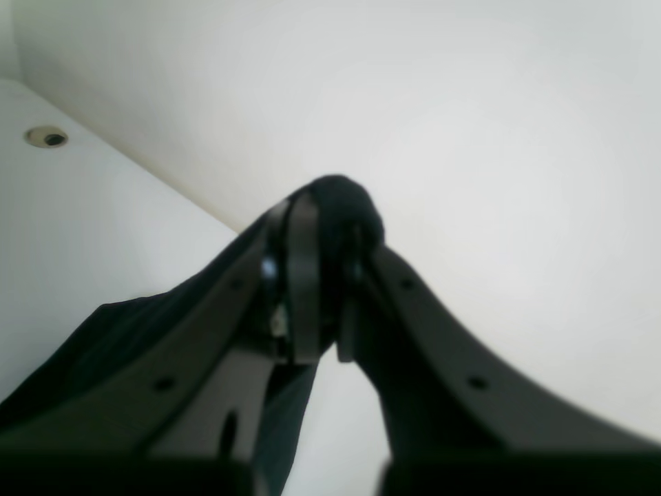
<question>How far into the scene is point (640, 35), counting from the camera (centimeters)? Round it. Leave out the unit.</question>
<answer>41</answer>
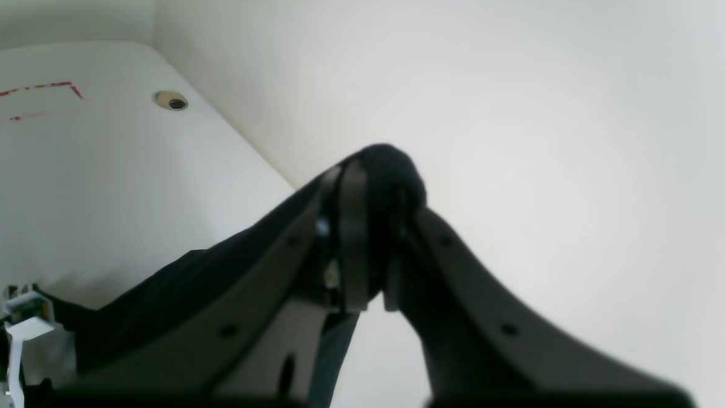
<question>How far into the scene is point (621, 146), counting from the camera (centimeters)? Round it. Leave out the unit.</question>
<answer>48</answer>
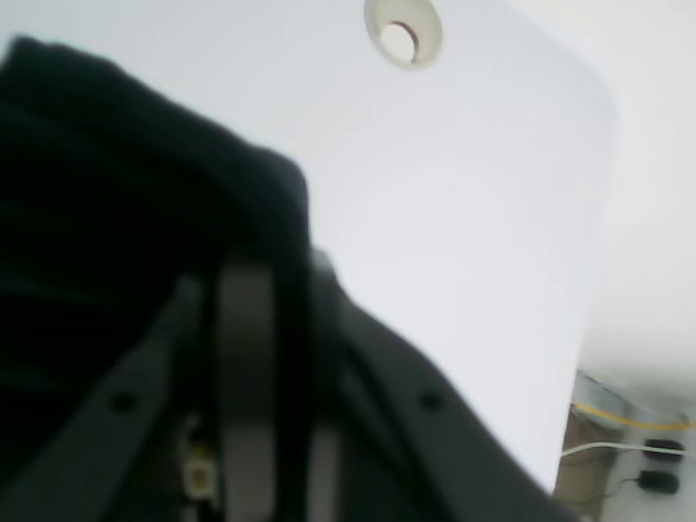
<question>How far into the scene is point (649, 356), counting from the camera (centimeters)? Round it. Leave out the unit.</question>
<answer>132</answer>
